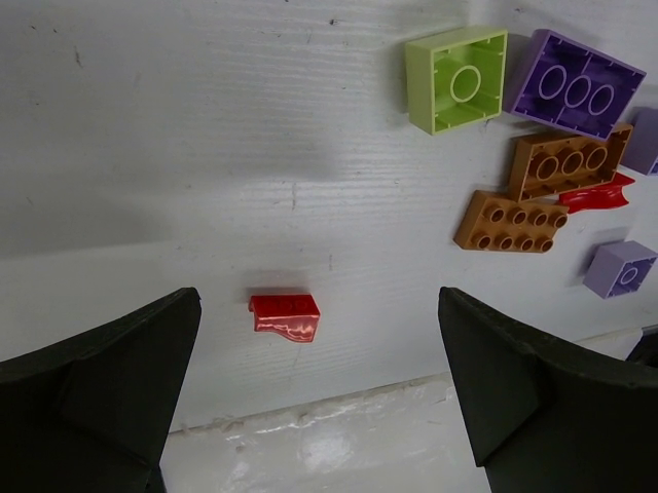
Would the gripper have to move left or right to meet the red lego near column 291, row 315? Left.
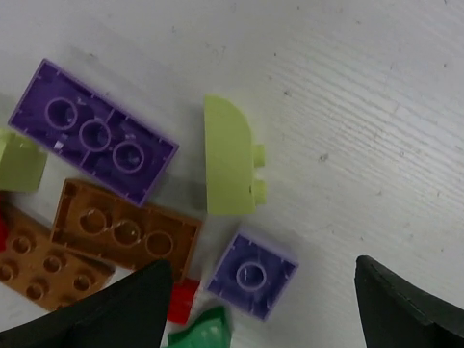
Would the gripper have to move left or right to meet the green brick near column 3, row 160? Left.
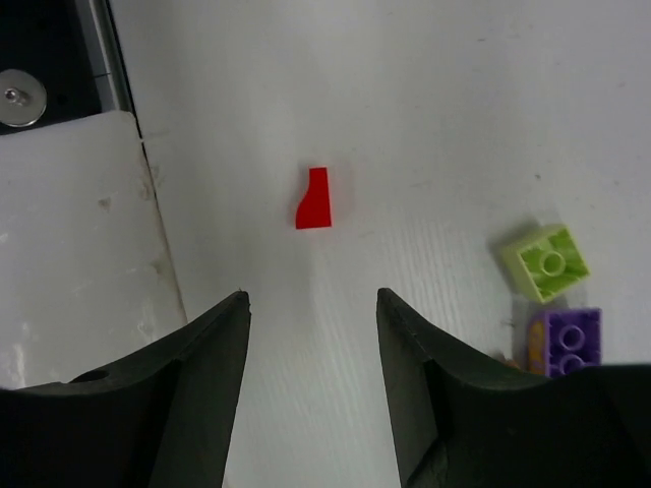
Would the gripper have to move left or right to meet the yellow-green lego near column 545, row 263? Right.
